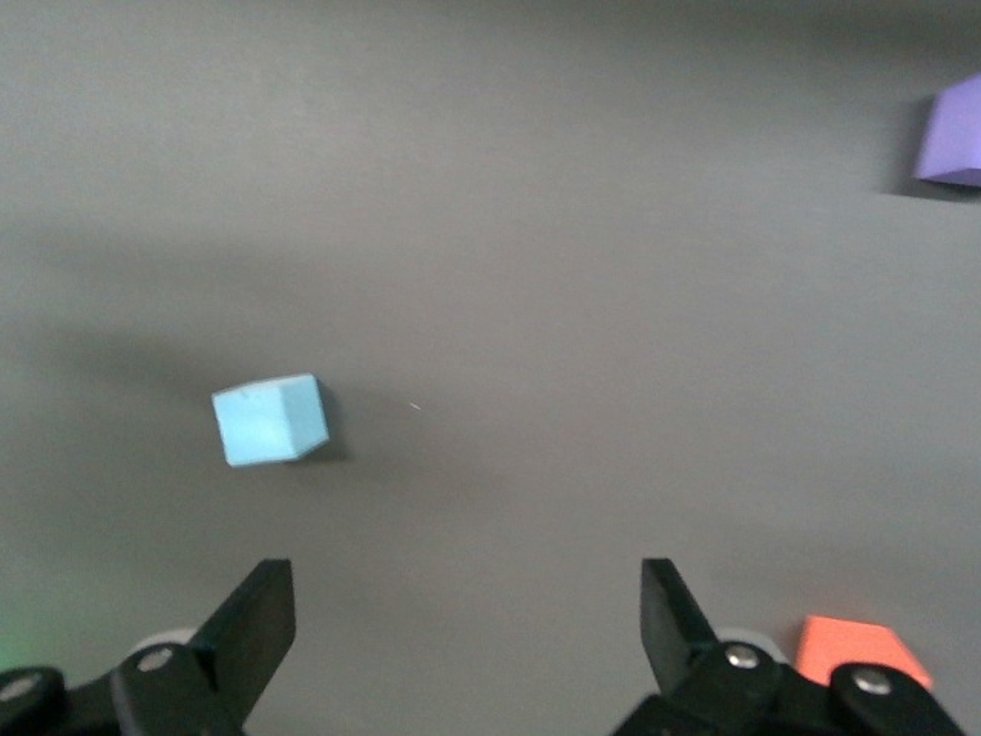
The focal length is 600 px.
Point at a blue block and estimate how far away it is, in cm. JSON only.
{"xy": [272, 419], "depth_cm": 46.5}
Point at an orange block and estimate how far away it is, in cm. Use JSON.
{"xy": [862, 649], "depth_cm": 46.2}
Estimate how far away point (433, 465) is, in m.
0.519
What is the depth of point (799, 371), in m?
0.460
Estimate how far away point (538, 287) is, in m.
0.477
